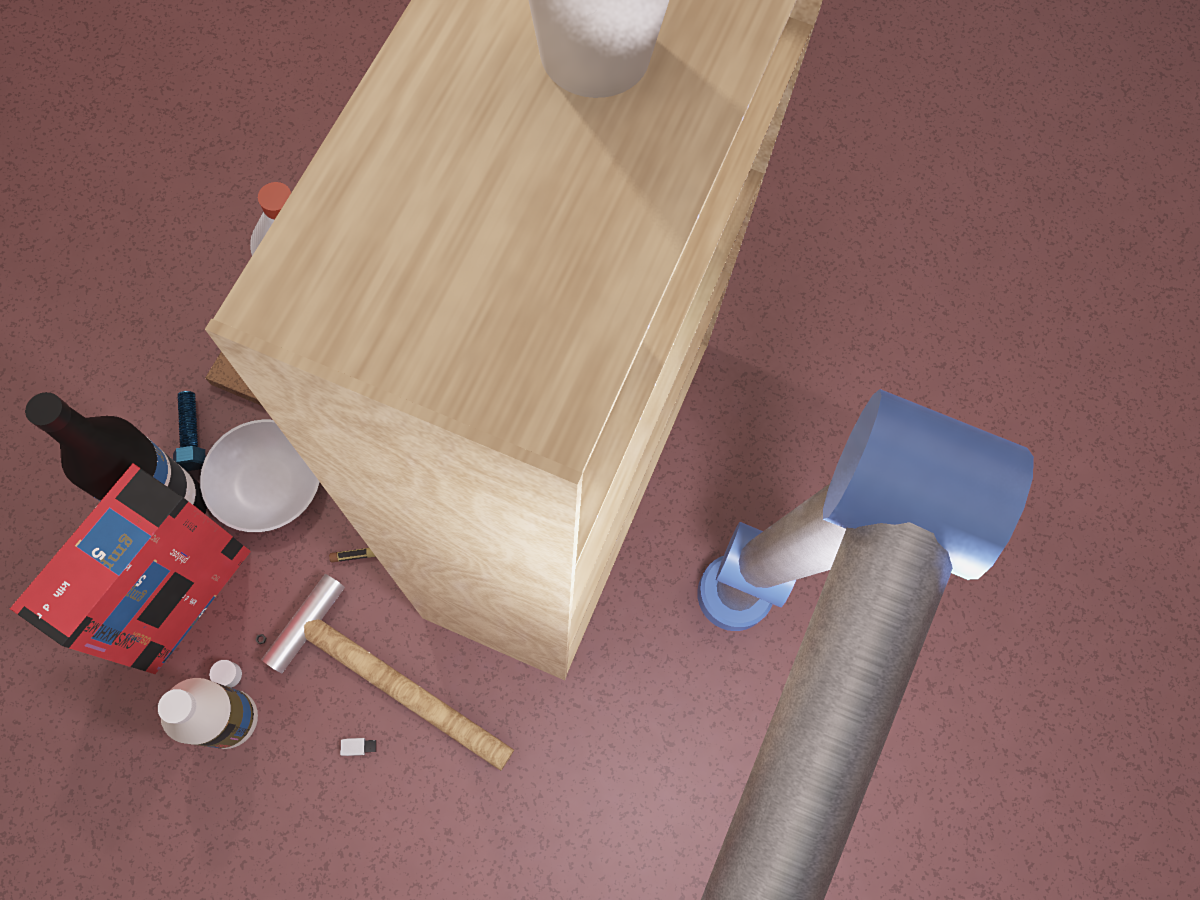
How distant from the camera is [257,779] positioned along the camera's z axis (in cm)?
103.6

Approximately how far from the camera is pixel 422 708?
104.2 cm

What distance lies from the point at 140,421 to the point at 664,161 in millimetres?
905

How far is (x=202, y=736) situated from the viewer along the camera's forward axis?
94.0cm

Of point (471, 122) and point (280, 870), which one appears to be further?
point (280, 870)

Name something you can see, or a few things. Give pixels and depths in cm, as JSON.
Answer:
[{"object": "hammer", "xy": [377, 672], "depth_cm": 105.2}, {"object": "plug", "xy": [357, 746], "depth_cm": 104.4}]

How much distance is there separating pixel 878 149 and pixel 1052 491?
0.50 m

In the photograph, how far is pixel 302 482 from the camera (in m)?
1.14

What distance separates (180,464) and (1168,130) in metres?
1.34

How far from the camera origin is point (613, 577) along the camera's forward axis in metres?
1.12

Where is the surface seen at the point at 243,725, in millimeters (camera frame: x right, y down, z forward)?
(-361, 279, 1013)

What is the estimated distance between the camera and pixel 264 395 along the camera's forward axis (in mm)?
480

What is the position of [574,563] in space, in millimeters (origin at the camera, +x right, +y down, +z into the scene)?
(-14, 63, 554)

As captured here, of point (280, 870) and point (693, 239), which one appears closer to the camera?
point (693, 239)

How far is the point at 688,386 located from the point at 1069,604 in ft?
1.64

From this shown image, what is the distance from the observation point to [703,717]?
1.07 m

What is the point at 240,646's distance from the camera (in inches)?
42.51
